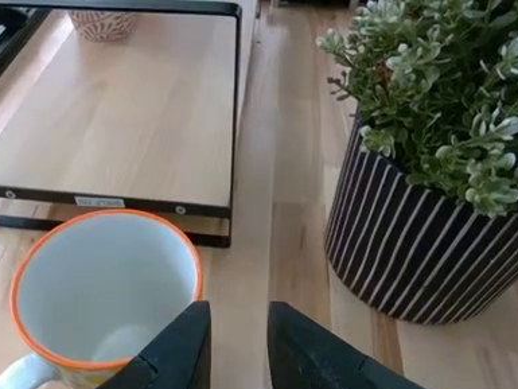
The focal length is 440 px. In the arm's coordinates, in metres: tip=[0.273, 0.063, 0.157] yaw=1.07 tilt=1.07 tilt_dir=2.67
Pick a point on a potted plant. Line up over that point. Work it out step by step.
Potted plant: at (487, 81)
Where the gripper would land: below the picture
Offset right in the picture ≈ 0.108 m
Offset up in the picture ≈ 0.114 m
Picture right, in the arm's axes = (cos(yaw), sin(yaw)) = (cos(1.07), sin(1.07)) = (0.480, 0.877)
Picture up, in the arm's axes = (-sin(yaw), cos(yaw)) = (-0.877, 0.480)
Move = offset right × picture right + offset up × picture up = 0.108 × (0.480, 0.877) + 0.114 × (-0.877, 0.480) = (-0.048, 0.149) m
New position = tip + move = (0.273, 0.063) + (-0.048, 0.149) = (0.225, 0.212) m
Length of the move = √((-0.048)² + 0.149²) = 0.157 m
Already lined up (within 0.02 m)? 0.157 ≥ 0.02, so no
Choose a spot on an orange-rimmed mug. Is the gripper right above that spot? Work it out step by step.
Orange-rimmed mug: at (108, 277)
Where the gripper would land: below the picture
Offset right in the picture ≈ -0.070 m
Offset up in the picture ≈ 0.090 m
Picture right, in the arm's axes = (cos(yaw), sin(yaw)) = (cos(1.07), sin(1.07)) = (0.480, 0.877)
Picture up, in the arm's axes = (-sin(yaw), cos(yaw)) = (-0.877, 0.480)
Move = offset right × picture right + offset up × picture up = -0.070 × (0.480, 0.877) + 0.090 × (-0.877, 0.480) = (-0.113, -0.018) m
New position = tip + move = (0.273, 0.063) + (-0.113, -0.018) = (0.160, 0.045) m
Length of the move = √((-0.113)² + (-0.018)²) = 0.114 m
Lined up (within 0.02 m)? 0.114 ≥ 0.02, so no
